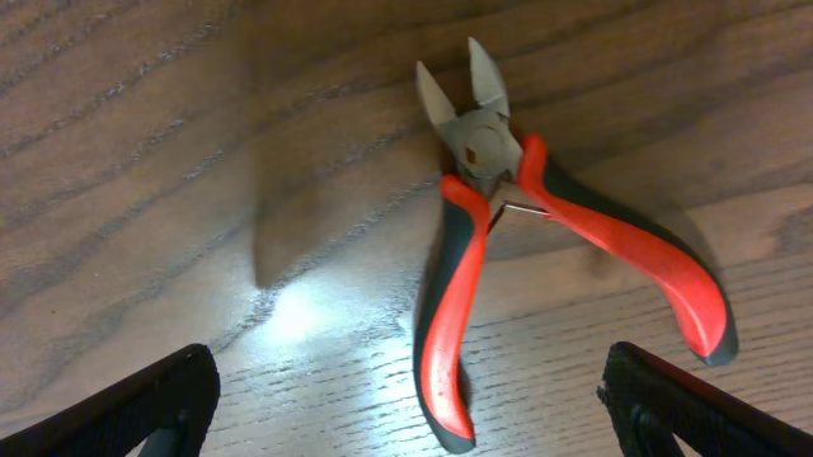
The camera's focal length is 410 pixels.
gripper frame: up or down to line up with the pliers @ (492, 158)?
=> up
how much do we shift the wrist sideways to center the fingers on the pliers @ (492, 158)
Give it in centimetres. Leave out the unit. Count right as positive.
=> 2
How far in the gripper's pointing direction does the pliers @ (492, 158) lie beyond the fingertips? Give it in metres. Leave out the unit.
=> 0.02
